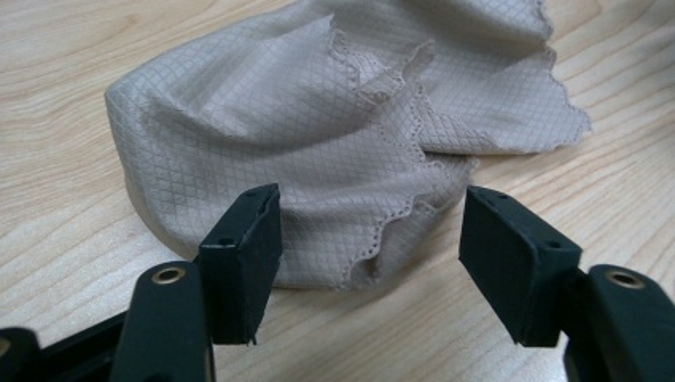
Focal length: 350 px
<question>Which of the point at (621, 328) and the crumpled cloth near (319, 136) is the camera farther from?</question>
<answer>The crumpled cloth near (319, 136)</answer>
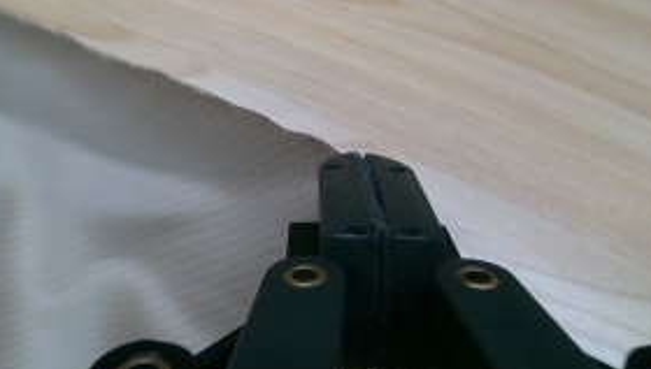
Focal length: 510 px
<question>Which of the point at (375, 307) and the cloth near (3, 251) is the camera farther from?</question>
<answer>The cloth near (3, 251)</answer>
